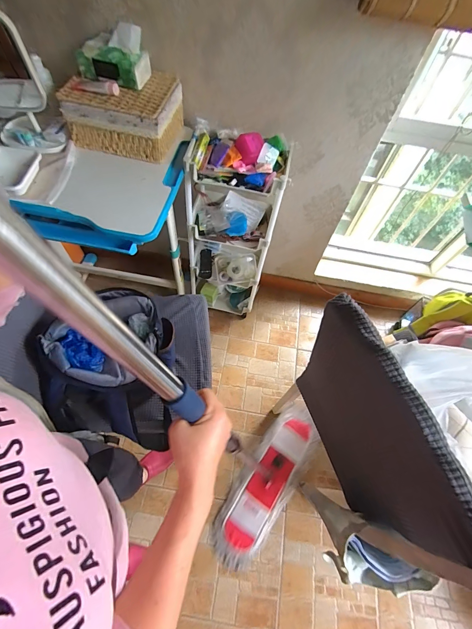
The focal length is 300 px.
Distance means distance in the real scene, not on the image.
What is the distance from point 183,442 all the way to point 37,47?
111.8cm

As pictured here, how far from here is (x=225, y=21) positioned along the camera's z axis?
780 mm

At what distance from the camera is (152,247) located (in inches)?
58.67

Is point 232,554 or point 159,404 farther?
point 232,554

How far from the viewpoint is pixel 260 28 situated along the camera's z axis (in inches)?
30.92

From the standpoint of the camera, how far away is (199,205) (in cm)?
112.0

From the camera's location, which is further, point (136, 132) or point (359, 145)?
point (359, 145)

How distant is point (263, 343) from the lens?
1449mm

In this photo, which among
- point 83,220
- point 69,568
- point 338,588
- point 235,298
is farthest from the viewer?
point 235,298

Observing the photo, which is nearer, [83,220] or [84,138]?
[83,220]

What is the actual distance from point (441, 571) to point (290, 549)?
897 mm

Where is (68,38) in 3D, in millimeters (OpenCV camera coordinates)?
(-429, -707, 766)

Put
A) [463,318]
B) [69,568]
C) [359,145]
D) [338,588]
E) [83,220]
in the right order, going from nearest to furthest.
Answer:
[69,568] → [83,220] → [359,145] → [338,588] → [463,318]

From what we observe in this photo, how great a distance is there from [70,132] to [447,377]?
102.9cm

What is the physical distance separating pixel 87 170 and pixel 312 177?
709 millimetres

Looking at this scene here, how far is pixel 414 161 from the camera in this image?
124.2cm

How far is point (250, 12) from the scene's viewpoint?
29.98 inches

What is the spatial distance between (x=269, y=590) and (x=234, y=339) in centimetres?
92.7

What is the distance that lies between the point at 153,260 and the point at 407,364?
4.141 feet

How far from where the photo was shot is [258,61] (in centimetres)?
83.5

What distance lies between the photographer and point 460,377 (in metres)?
0.48

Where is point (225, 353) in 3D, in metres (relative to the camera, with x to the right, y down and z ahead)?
(-0.050, 0.183, 1.399)

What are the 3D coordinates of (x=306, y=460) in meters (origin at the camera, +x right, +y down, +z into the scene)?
(0.282, 0.582, 1.195)
